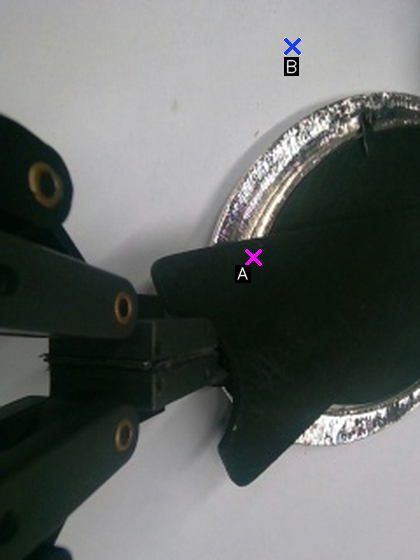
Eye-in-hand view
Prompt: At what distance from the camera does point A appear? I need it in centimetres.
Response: ~10.3 centimeters.

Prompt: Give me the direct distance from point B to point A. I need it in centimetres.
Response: ~8.4 centimeters.

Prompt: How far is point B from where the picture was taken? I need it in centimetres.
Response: ~13.9 centimeters.

